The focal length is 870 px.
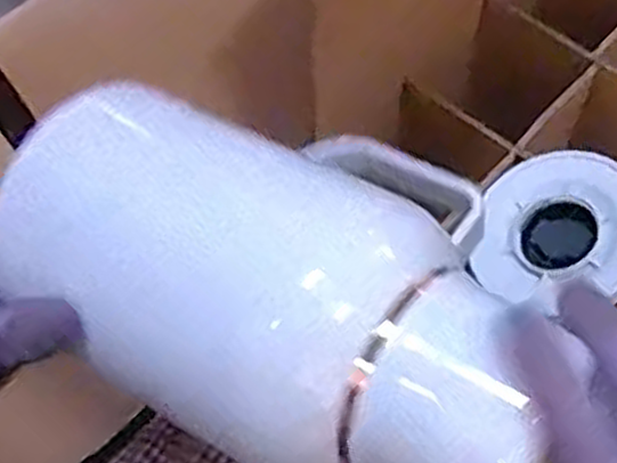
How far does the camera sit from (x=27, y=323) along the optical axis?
35.4 centimetres

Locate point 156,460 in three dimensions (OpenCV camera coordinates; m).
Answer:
(-0.082, 0.126, 0.479)

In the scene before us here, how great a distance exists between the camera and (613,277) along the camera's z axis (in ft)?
1.83

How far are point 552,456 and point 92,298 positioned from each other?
188 millimetres

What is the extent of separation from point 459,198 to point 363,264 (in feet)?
0.28

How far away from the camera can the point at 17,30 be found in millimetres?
566

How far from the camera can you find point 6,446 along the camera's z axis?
0.56 m

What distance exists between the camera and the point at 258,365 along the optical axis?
0.33 meters

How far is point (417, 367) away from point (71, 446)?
36.1cm

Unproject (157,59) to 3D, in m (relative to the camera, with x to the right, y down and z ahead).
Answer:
(-0.106, -0.122, 0.640)

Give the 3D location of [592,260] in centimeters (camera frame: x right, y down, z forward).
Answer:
(19.1, 2.0, 56.9)

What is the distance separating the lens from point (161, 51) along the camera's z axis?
0.64 m

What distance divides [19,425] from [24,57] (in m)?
0.23

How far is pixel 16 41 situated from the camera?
22.42 inches

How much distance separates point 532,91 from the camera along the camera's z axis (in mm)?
752

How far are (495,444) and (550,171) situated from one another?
1.185 ft

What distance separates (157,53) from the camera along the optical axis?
63.7cm
